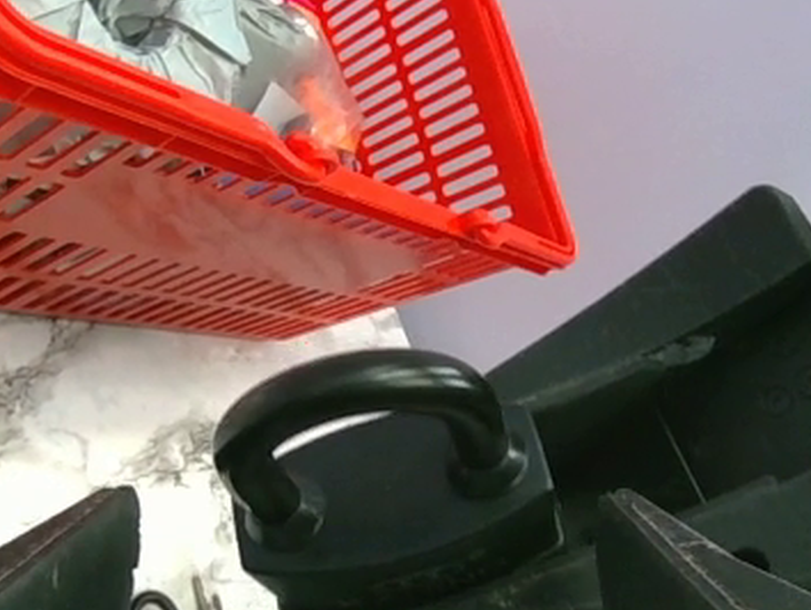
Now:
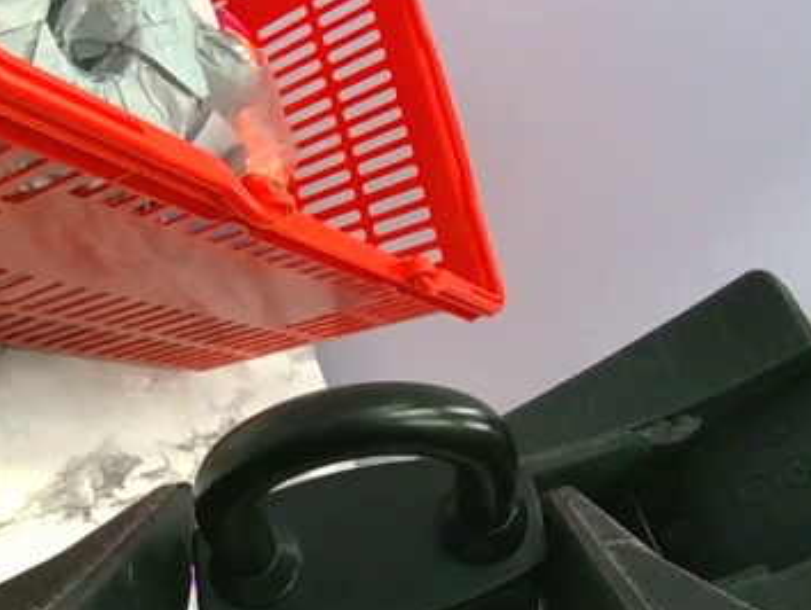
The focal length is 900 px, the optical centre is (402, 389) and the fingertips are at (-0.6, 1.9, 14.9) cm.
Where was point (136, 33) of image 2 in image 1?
[176, 5]
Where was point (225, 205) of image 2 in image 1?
[269, 164]
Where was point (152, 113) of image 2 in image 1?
[195, 81]
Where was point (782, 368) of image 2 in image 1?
[788, 281]
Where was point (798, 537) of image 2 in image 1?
out of view
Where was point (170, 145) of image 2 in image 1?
[208, 108]
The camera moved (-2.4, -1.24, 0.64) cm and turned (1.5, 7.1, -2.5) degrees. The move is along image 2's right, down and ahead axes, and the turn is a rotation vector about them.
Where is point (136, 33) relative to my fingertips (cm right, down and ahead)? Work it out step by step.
Same point in image 1: (176, 5)
Lens distortion: small
With the camera's turn undone = (176, 5) rotated by (-1.5, -7.1, 2.5) degrees = (74, 6)
Disparity in x = 74 - 136 = -62 px
Pixels from centre = 74 - 402 = -328 px
Depth = (focal length * move right - pixels from centre * move ahead) / disparity = (900 * (-2.4) - (-328) * 0.64) / (-62) = (-2160 - (-209.92)) / (-62) = -1950.08 / (-62) = 31.5 cm
Right of the camera: about -9.4 cm
Down from the camera: about -12.6 cm
From the fingertips = (right, down, depth) - fingertips = (-9.4, -12.6, 31.5) - (-0.6, 1.9, 14.9) = (-8.8, -14.5, 16.6) cm
Would closing now pinch that exact spot? no
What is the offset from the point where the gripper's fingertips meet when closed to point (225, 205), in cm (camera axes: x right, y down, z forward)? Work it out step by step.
Same point in image 1: (269, 164)
Lens distortion: small
With the camera's turn undone = (269, 164) rotated by (-1.5, -7.1, 2.5) degrees = (163, 175)
Disparity in x = 163 - 225 = -62 px
Pixels from centre = 163 - 402 = -239 px
Depth = (focal length * move right - pixels from centre * move ahead) / disparity = (900 * (-2.4) - (-239) * 0.64) / (-62) = (-2160 - (-152.96)) / (-62) = -2007.04 / (-62) = 32.4 cm
Right of the camera = (x - centre x) * depth / focal length = (225 - 402) * 32.4 / 900 = -6.4 cm
Down from the camera = (y - centre y) * depth / focal length = (205 - 389) * 32.4 / 900 = -6.6 cm
From the fingertips = (right, down, depth) - fingertips = (-6.4, -6.6, 32.4) - (-0.6, 1.9, 14.9) = (-5.8, -8.5, 17.5) cm
Would closing now pinch that exact spot? no
